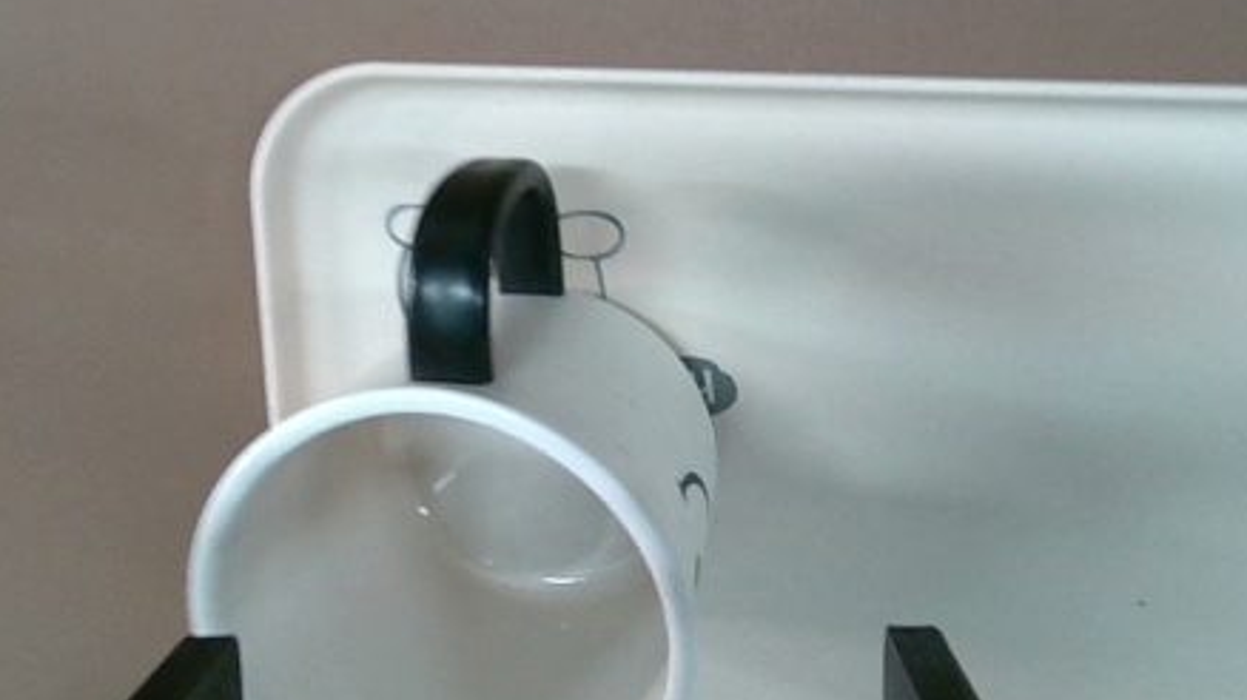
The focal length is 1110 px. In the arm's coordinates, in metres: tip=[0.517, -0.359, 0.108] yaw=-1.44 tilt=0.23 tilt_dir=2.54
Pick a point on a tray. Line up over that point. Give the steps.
Tray: at (1137, 385)
Where the gripper would land: (666, 378)
Offset right in the image ≈ 0.109 m
Offset up in the image ≈ 0.004 m
Image right, in the arm's axes = (cos(yaw), sin(yaw)) = (cos(-1.44), sin(-1.44)) = (0.130, -0.991)
Image up, in the arm's axes = (-sin(yaw), cos(yaw)) = (0.991, 0.130)
Move = offset right × image right + offset up × image up = 0.109 × (0.130, -0.991) + 0.004 × (0.991, 0.130) = (0.018, -0.107) m
Goal = tip + move = (0.517, -0.359) + (0.018, -0.107) = (0.535, -0.466) m
Distance to move = √(0.018² + (-0.107)²) = 0.109 m
Lined up already (within 0.02 m)? 0.109 ≥ 0.02, so no
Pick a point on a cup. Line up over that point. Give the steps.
Cup: at (448, 556)
Where the gripper would land: (666, 378)
Offset right in the image ≈ -0.054 m
Offset up in the image ≈ -0.045 m
Image right, in the arm's axes = (cos(yaw), sin(yaw)) = (cos(-1.44), sin(-1.44)) = (0.130, -0.991)
Image up, in the arm's axes = (-sin(yaw), cos(yaw)) = (0.991, 0.130)
Move = offset right × image right + offset up × image up = -0.054 × (0.130, -0.991) + (-0.045) × (0.991, 0.130) = (-0.052, 0.048) m
Goal = tip + move = (0.517, -0.359) + (-0.052, 0.048) = (0.465, -0.311) m
Distance to move = √((-0.052)² + 0.048²) = 0.071 m
Lined up already (within 0.02 m)? 0.071 ≥ 0.02, so no
